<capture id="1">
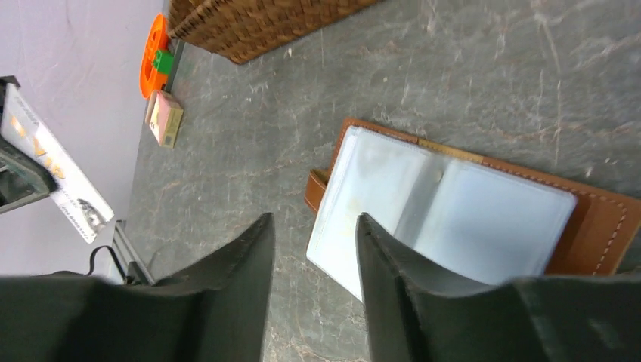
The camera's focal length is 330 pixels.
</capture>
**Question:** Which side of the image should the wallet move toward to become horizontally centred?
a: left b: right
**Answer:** a

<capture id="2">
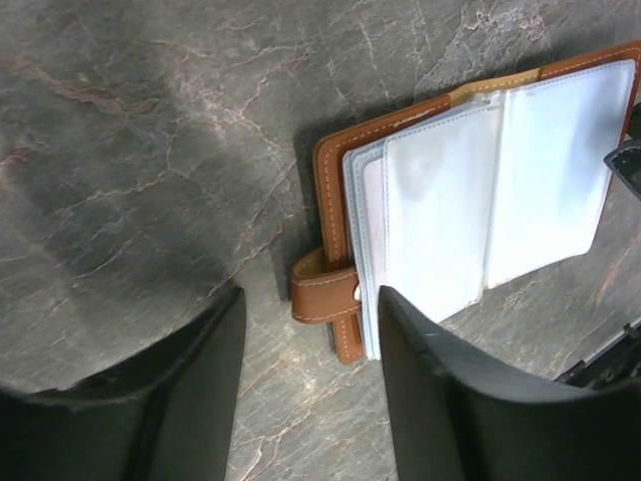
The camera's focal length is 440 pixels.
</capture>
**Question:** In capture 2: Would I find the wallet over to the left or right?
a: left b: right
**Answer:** b

